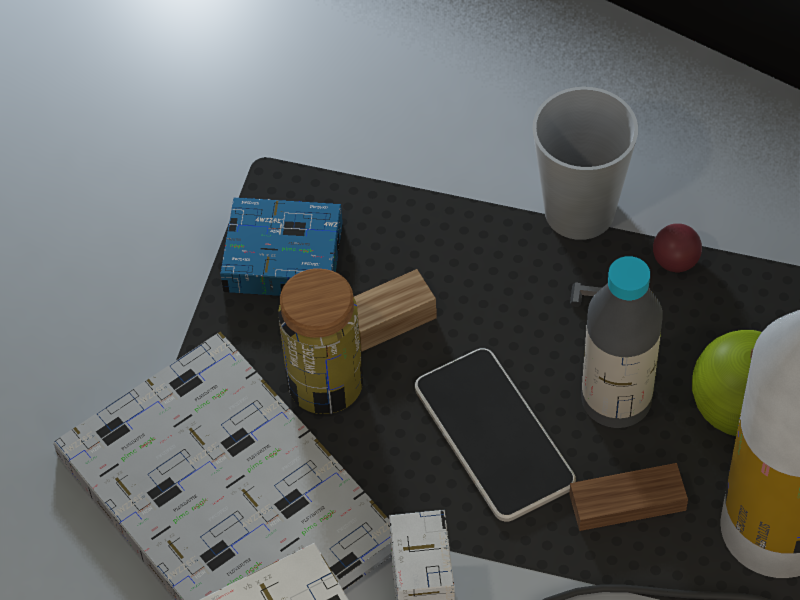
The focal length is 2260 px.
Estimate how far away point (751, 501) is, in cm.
162.7
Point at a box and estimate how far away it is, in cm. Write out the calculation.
Pixel: (278, 243)
Opposite edges: (225, 244), (338, 251)
Apparent size = √((338 − 225)² + (251 − 244)²) = 113 px
Real size ≈ 9.3 cm
Distance = focal length × real size ÷ apparent size = 2260 × 9.3 ÷ 113 = 186.0 cm
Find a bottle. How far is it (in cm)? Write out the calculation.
Pixel: (621, 346)
Opposite edges: (586, 338), (658, 346)
Apparent size = √((658 − 586)² + (346 − 338)²) = 72 px
Real size ≈ 5.4 cm
Distance = focal length × real size ÷ apparent size = 2260 × 5.4 ÷ 72 = 169.5 cm
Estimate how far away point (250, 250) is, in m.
1.841
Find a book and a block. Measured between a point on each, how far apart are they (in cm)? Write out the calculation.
Book: pixel (220, 478), depth ≈ 173.1 cm
Block: pixel (394, 309), depth ≈ 180.4 cm
Gap in the image plane ≈ 18.5 cm
Depth gap = 180.4 − 173.1 = 7.3 cm
Distance = √(gap in the image plane² + depth gap²) = √(18.5² + 7.3²) = 19.9 cm
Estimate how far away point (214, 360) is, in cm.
179.0
